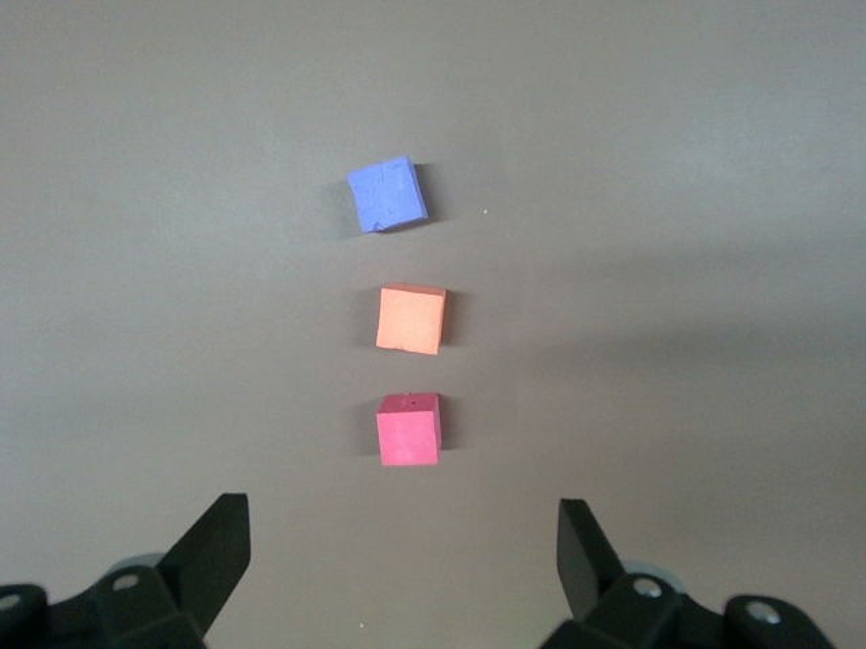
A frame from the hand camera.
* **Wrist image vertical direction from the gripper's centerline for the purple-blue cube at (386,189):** up
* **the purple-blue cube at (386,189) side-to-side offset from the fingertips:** 3.9 cm left
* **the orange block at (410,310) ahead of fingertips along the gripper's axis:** 36.3 cm
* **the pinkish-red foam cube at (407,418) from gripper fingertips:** 38.0 cm
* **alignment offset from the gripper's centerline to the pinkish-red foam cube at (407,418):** 2.1 cm left and 6.2 cm down
